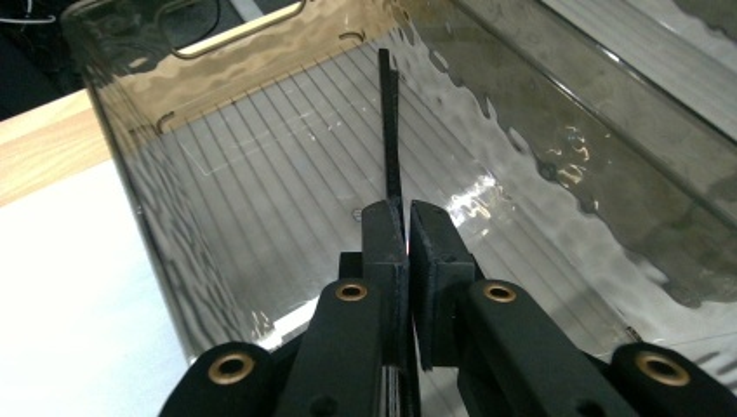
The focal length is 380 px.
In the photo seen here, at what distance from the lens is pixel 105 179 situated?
8.74 inches

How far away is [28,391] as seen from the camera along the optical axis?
173 mm

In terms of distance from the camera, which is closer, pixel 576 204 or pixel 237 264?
pixel 576 204

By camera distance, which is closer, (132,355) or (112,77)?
(132,355)

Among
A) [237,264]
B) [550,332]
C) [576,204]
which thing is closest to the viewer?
[550,332]

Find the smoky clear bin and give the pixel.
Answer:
[146,183]

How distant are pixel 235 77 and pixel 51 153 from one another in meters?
0.12

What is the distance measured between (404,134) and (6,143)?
0.817 feet

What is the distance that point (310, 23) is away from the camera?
9.47 inches

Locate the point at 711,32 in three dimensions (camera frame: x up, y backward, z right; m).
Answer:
(0.119, -0.252, 0.230)

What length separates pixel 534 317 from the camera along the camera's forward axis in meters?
0.07

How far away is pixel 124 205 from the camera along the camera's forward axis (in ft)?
0.70

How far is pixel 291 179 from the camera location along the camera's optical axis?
0.703ft

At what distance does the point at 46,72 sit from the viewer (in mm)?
975

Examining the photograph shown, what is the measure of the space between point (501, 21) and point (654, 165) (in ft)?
0.31

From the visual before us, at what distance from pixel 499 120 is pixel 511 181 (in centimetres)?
3.4

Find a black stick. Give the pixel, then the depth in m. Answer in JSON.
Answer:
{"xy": [388, 122], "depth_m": 0.227}

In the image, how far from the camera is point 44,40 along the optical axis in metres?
0.97

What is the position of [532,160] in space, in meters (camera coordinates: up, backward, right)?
(0.022, -0.175, 0.076)
